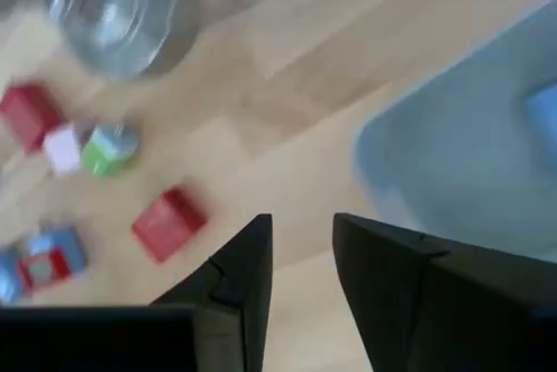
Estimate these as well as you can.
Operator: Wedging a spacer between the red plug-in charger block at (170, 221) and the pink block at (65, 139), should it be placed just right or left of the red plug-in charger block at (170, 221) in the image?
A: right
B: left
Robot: B: left
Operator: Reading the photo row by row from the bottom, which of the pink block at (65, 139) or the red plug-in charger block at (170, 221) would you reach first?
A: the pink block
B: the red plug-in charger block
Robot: B: the red plug-in charger block
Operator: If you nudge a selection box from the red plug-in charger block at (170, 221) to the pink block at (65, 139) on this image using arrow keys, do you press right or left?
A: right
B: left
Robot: B: left
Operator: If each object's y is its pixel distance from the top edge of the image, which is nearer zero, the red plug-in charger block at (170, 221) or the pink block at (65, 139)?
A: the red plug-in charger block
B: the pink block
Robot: B: the pink block
